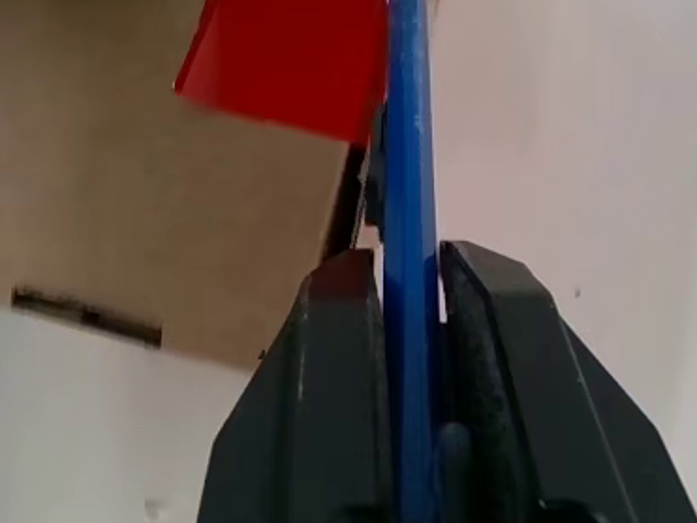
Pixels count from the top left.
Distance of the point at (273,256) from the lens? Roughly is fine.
5 inches.

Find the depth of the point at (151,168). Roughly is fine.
5 inches.

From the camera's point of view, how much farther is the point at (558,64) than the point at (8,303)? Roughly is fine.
3 inches.

